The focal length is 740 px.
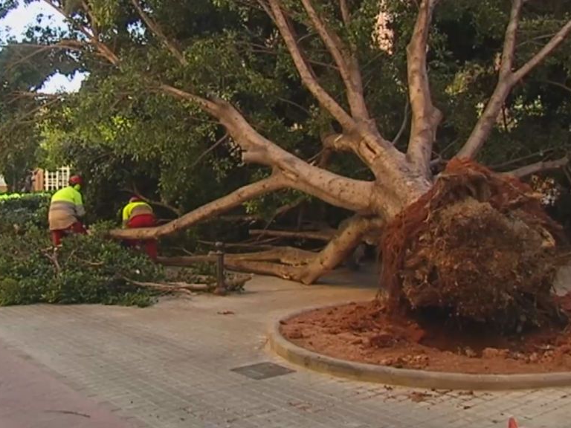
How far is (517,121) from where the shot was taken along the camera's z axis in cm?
1584

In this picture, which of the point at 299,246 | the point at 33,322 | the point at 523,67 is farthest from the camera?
the point at 299,246

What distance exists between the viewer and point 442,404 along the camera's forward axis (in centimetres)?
585

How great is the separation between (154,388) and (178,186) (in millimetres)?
8150

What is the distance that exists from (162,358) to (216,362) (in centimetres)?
58

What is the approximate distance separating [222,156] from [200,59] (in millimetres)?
3124

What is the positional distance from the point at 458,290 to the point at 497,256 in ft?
1.58

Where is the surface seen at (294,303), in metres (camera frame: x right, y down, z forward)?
(0.12, 1.29, 10.60)

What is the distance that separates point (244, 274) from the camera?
13.6 m

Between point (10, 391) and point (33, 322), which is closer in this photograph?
point (10, 391)

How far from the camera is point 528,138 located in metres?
14.9

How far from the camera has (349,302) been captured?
10.5 metres

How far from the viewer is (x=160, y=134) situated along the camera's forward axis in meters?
12.4

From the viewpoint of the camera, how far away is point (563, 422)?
5.40 metres

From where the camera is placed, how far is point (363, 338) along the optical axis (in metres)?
7.64

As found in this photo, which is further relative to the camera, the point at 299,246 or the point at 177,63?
the point at 299,246

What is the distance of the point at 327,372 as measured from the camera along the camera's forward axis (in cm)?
675

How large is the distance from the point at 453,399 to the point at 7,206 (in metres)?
18.4

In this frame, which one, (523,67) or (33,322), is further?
(523,67)

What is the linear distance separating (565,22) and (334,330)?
684cm

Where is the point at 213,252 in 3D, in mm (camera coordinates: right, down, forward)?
(-1390, 734, 14114)

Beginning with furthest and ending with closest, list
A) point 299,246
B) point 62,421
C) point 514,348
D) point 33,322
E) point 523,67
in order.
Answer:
point 299,246
point 523,67
point 33,322
point 514,348
point 62,421

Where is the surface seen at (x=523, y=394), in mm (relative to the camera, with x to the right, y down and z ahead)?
(1951, 1477, 6107)
